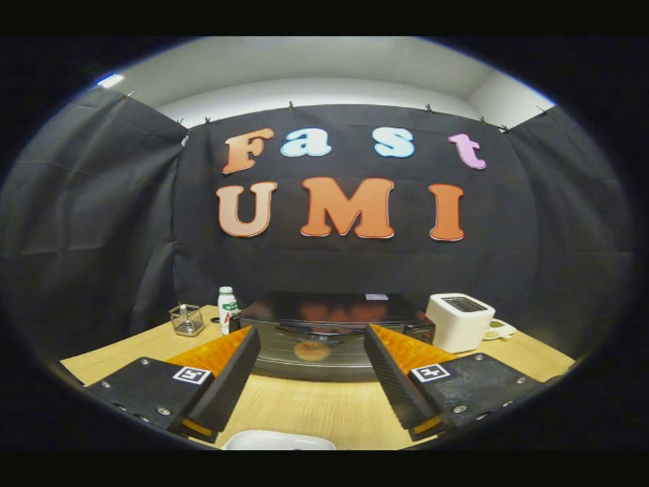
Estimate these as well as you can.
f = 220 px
Input: How far is the toaster oven at pixel (323, 331) from where the picture was taken, in cm? Digits only.
Output: 34.7
Input: Distance of the spot at (262, 175) from the lens, in cm? Digits only.
Output: 84.8
Input: At what distance from the camera does the wooden table at pixel (313, 409) appear, in cm? Digits only.
Output: 27.1
Input: Guess how far the spot at (172, 340) is from the lens. I need it in cm. Digits only.
Output: 50.0
